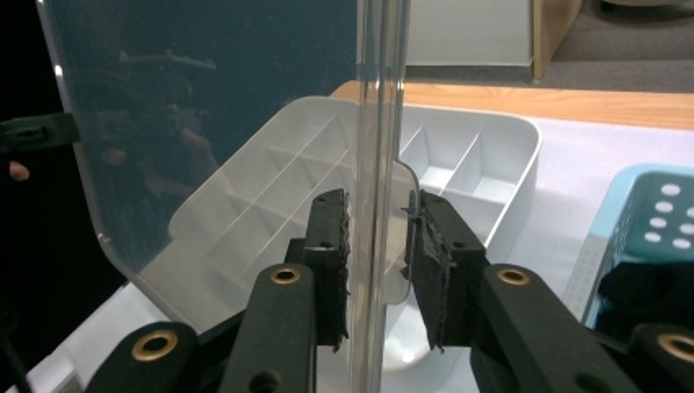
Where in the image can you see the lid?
(203, 123)

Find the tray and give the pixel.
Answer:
(491, 164)

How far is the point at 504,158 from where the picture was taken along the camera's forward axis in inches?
13.00

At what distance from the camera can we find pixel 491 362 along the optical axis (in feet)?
0.221

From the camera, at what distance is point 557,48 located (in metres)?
1.491

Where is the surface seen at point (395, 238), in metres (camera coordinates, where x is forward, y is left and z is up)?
(0.098, -0.014, -0.011)

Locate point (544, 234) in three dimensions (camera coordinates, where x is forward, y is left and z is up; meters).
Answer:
(0.301, -0.168, -0.033)

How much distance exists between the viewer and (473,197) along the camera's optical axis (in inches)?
11.25

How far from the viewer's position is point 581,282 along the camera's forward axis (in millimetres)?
187

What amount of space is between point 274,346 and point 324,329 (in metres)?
0.027

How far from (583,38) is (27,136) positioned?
184.4 cm

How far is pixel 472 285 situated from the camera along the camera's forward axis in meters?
0.074

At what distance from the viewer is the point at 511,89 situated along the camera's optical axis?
1.589 ft

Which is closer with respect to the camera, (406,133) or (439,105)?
(406,133)

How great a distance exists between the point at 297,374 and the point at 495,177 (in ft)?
1.124

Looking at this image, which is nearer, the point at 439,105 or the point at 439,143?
the point at 439,143

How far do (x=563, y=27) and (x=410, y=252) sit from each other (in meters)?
1.808

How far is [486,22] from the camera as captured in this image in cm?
135.9

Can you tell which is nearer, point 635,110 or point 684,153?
point 684,153
